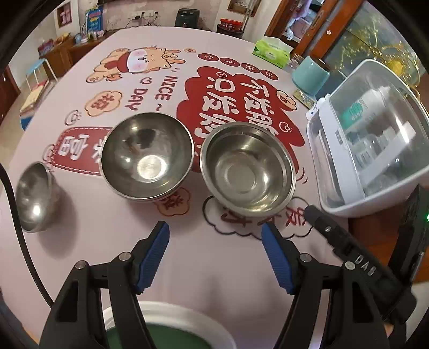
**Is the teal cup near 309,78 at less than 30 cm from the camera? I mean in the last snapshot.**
No

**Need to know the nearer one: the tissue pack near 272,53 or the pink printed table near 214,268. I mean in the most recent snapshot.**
pink printed table

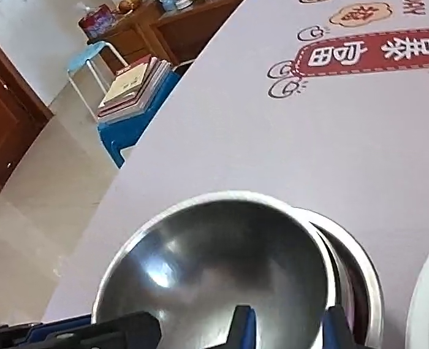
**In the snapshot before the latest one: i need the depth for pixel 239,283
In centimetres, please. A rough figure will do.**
21

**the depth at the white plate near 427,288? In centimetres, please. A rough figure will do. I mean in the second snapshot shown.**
18

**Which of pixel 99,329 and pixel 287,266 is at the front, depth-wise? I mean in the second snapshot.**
pixel 99,329

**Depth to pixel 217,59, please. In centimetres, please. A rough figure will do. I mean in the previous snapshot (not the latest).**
40

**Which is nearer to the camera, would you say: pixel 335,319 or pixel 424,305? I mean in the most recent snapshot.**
pixel 335,319

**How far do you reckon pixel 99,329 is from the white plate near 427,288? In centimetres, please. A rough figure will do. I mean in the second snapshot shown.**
18

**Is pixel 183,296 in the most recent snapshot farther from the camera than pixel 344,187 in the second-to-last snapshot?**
No

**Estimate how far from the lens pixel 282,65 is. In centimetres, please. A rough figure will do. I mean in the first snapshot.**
47

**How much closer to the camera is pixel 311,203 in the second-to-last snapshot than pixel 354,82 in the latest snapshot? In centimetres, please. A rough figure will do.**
8

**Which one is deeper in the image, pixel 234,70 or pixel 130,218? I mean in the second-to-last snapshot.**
pixel 234,70

